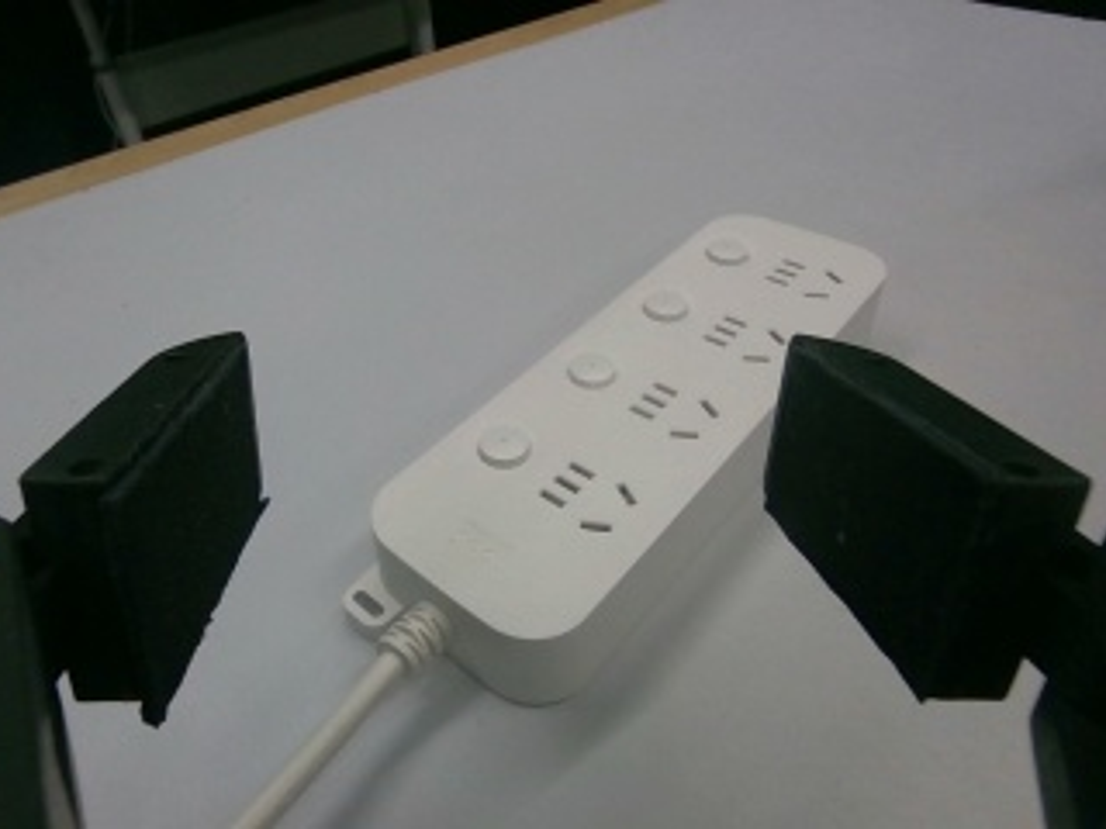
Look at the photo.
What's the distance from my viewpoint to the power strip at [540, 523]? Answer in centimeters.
About 19.1 centimeters.
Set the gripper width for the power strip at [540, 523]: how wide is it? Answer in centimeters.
I'd say 7.2 centimeters.
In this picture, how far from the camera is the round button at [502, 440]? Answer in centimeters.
Approximately 21.2 centimeters.
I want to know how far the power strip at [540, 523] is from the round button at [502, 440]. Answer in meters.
~0.030 meters
